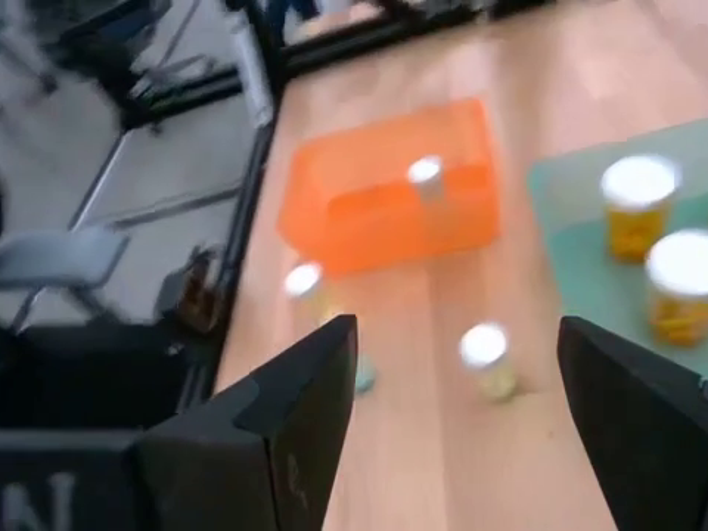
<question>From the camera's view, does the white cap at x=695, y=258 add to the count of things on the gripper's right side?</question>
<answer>yes</answer>
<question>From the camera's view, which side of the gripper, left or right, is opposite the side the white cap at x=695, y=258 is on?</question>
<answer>left</answer>
